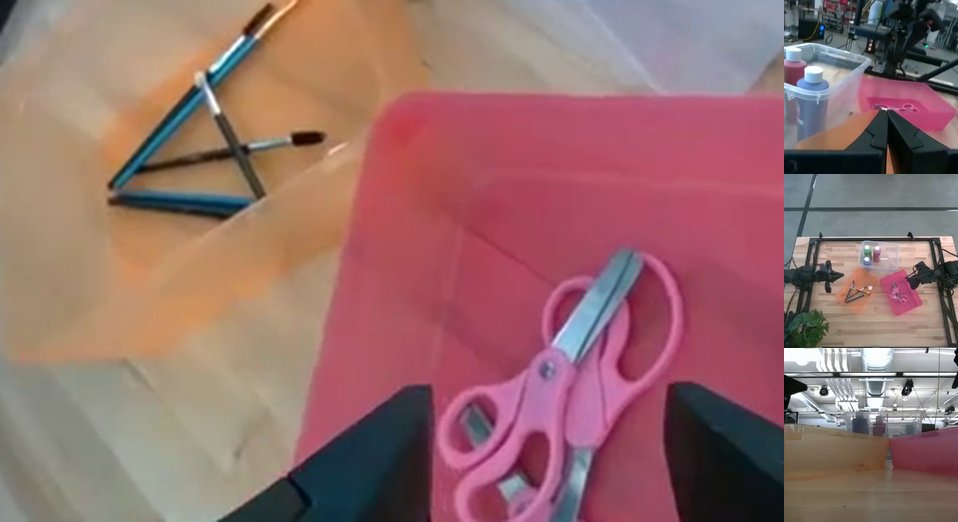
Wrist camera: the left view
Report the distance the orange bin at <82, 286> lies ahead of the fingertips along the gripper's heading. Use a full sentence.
The approach depth from the fingertips to the orange bin at <82, 286> is about 29.0 cm.
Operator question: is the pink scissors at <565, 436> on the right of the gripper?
Yes.
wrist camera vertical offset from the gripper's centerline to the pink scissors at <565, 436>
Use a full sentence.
The end-effector-frame vertical offset from the gripper line to the pink scissors at <565, 436> comes out to 9.3 cm down.
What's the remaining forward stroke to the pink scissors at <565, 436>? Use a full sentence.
Along the tool axis, the pink scissors at <565, 436> sit beyond the tool tip by 14.7 cm.
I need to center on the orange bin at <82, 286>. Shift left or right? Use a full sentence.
To center on the orange bin at <82, 286>, the arm must translate left.
